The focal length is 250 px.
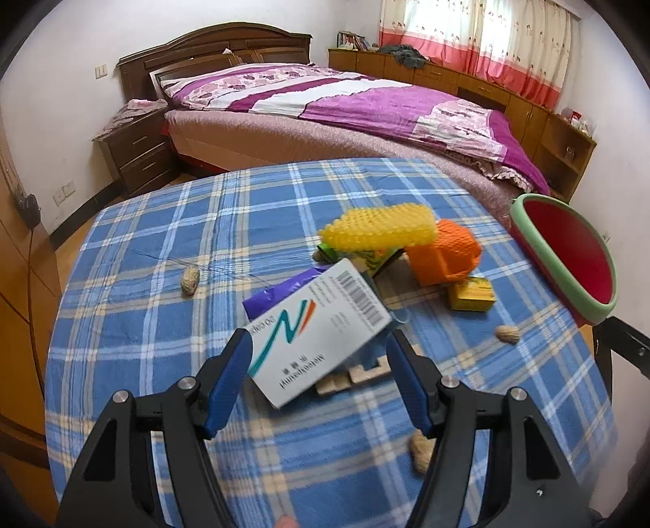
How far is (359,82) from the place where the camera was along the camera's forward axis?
54.04 inches

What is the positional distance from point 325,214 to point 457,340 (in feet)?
0.589

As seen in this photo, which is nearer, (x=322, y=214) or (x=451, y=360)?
(x=451, y=360)

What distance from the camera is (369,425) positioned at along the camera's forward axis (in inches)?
5.14

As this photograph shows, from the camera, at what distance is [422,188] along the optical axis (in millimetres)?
316

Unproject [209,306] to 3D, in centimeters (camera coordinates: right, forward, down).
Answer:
(-8.8, 18.0, 3.0)

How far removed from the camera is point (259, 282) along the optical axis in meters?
0.200

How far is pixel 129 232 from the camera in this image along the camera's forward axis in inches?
9.26

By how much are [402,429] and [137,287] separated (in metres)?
0.246

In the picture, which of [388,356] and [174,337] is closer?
[388,356]

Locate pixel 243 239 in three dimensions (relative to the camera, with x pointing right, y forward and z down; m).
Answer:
(-0.076, 0.231, -0.028)

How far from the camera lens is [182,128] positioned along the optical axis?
107.4cm

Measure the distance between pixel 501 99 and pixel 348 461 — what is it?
314.8cm

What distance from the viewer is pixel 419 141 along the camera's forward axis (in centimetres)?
64.1

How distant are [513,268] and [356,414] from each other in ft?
0.765

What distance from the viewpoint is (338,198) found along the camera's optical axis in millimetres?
285

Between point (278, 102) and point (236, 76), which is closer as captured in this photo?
point (278, 102)

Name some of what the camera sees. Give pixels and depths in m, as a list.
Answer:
- small yellow box (471, 295): 0.178 m
- white medicine box (321, 329): 0.138 m
- purple cover (365, 106): 0.740 m
- blue plaid table (162, 309): 0.175 m
- dark nightstand (134, 150): 1.034 m
